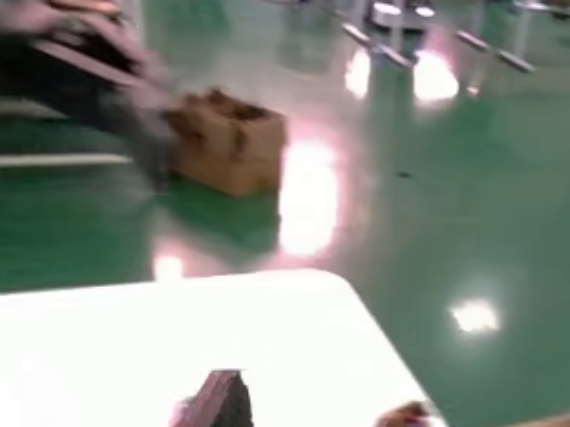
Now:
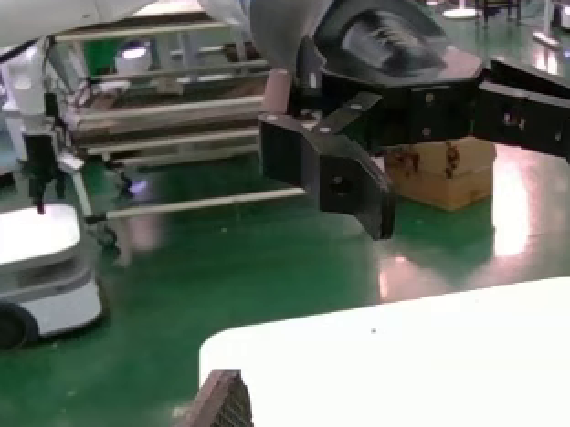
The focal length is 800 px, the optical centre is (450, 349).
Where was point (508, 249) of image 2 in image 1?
[296, 240]
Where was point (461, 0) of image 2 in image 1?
out of view
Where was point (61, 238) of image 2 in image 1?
out of view
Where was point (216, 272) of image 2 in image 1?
out of view
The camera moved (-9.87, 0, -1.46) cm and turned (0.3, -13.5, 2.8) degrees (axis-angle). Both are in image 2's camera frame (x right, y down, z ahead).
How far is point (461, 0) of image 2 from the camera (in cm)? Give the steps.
Same point in image 1: out of view, so can't triangulate
Estimated depth: about 636.4 cm
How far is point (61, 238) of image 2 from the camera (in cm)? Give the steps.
Same point in image 1: out of view, so can't triangulate
Estimated depth: about 210.3 cm
